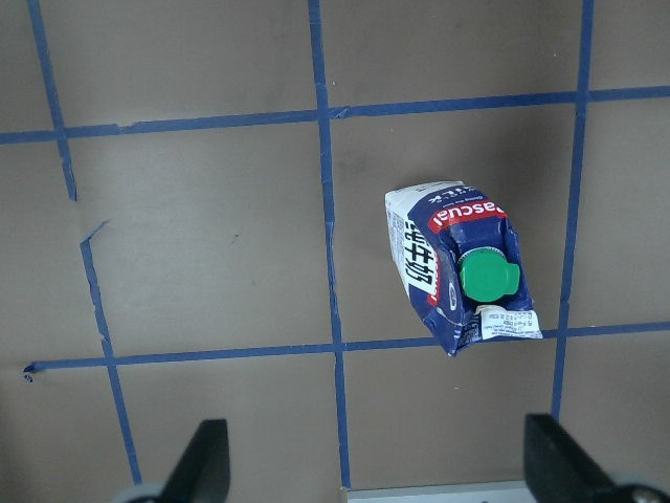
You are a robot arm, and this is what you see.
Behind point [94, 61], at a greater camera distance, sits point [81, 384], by 98 mm.
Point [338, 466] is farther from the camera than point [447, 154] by 106 mm.
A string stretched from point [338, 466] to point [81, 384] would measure 302 mm.
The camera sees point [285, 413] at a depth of 542 mm.
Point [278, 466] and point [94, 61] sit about 463 mm from each other.
